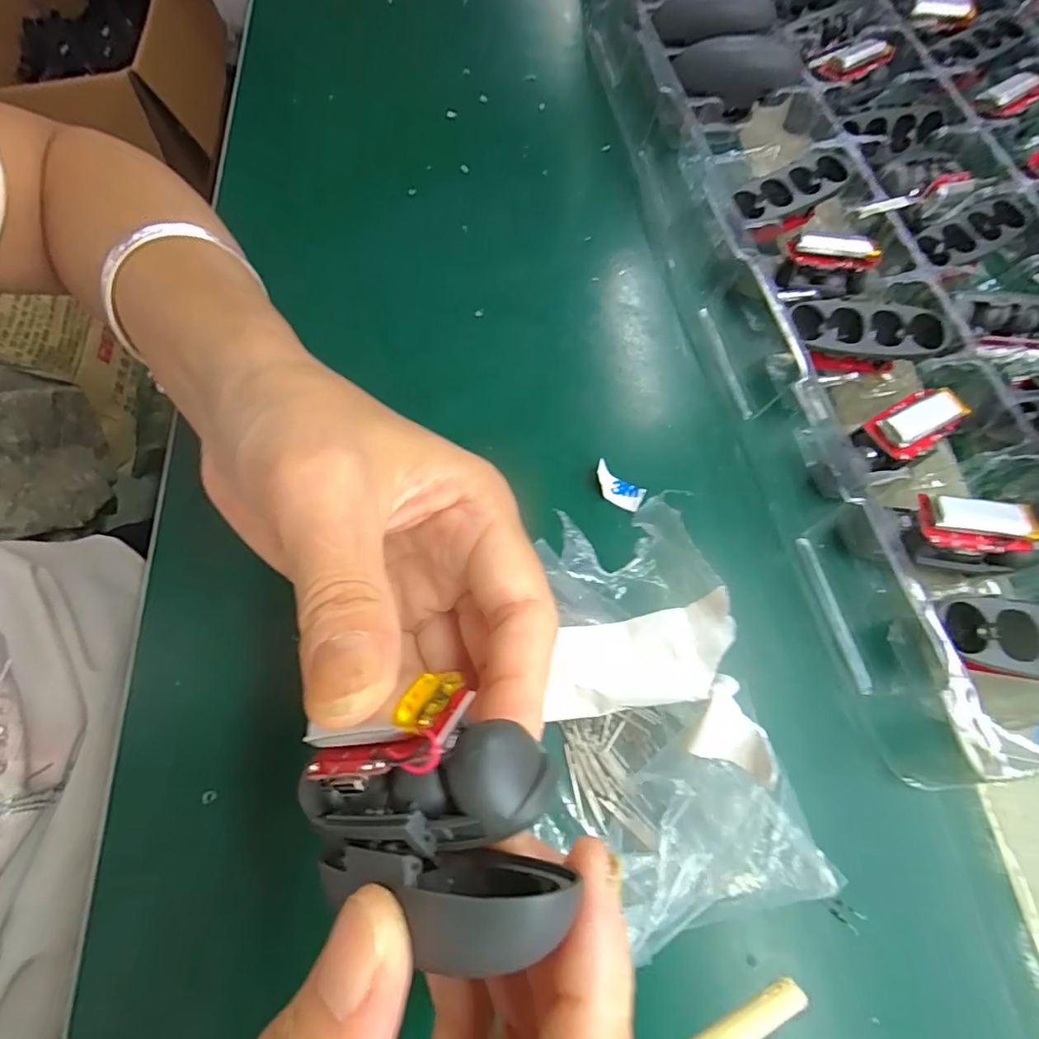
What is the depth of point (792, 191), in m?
0.253
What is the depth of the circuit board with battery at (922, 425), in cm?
20.8
